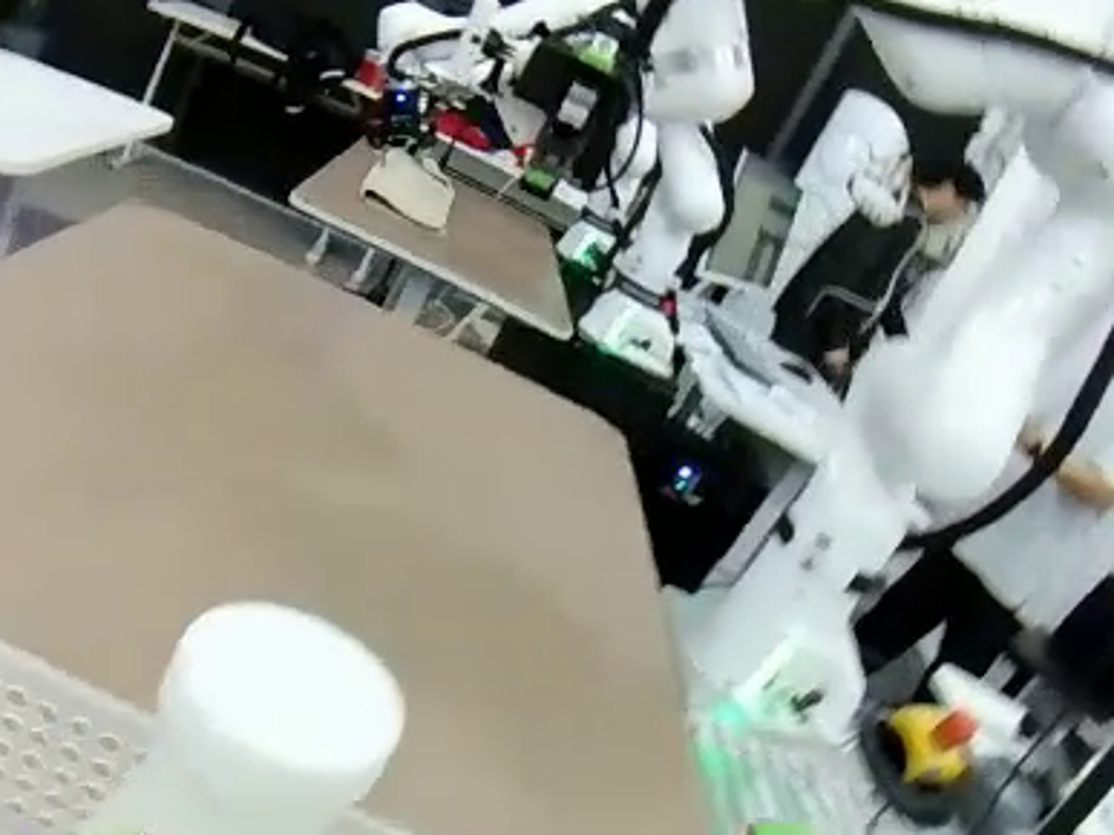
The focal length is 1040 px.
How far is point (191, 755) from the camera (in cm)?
21.0
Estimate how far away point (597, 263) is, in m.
2.518
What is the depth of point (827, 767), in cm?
101.7
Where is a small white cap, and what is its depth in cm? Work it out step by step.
Position in the image: (280, 706)
Edges: (168, 674), (392, 749)
Size in the image = √((392 - 168)² + (749 - 674)²) = 236 px
Physical size ≈ 5.0 cm
Depth = focal length × physical size / size in the image = 1040 × 5.0 / 236 = 22.0 cm
